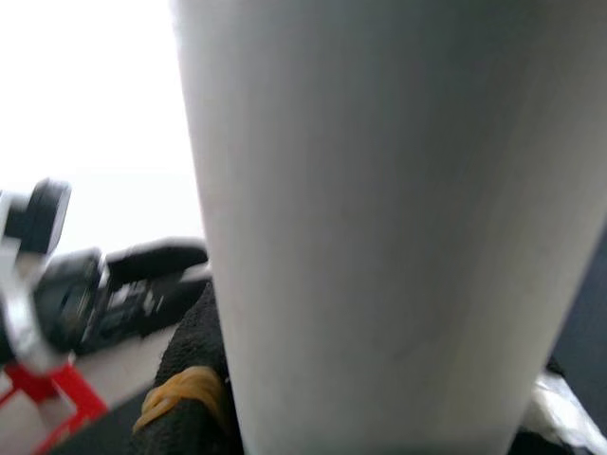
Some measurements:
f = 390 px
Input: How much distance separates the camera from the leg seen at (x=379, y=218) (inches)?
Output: 1.7 in.
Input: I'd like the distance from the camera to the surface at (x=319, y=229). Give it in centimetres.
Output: 4.6 cm.
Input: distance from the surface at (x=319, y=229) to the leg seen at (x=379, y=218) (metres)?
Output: 0.007 m.
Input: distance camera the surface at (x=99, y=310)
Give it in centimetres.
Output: 21.2 cm.
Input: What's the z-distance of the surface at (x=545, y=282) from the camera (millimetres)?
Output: 49 mm.
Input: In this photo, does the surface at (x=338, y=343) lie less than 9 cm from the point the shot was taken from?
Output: Yes.
